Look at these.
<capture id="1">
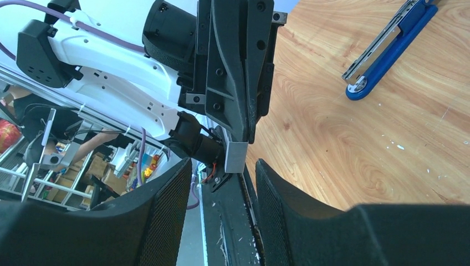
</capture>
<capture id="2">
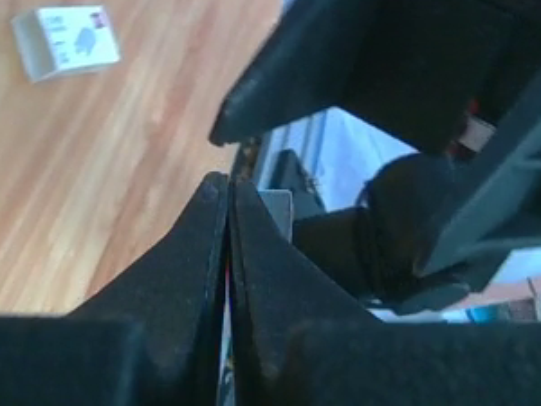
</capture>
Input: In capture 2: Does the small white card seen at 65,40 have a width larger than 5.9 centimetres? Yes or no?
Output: no
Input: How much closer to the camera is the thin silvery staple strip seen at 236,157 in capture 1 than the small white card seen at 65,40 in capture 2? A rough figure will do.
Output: 21 centimetres
